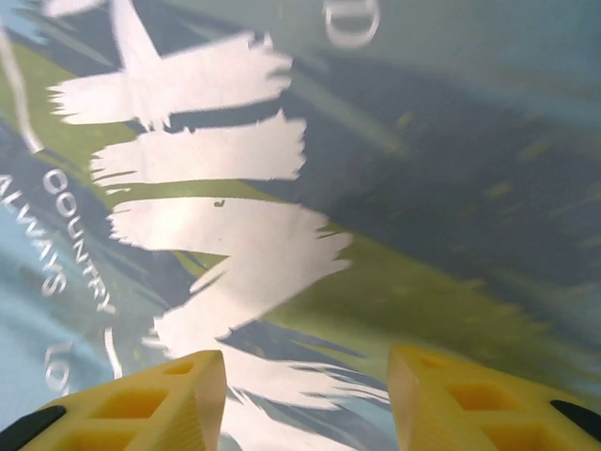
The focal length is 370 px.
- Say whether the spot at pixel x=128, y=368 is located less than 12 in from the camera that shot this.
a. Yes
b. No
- a
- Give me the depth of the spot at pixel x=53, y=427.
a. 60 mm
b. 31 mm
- a
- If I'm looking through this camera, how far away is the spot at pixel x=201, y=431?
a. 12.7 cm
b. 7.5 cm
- b
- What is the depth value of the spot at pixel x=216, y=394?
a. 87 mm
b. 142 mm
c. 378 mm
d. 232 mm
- a
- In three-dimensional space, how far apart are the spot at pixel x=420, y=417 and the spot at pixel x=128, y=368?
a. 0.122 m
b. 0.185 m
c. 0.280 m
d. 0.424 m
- a
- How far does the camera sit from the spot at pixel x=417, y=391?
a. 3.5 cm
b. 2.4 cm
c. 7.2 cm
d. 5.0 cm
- c
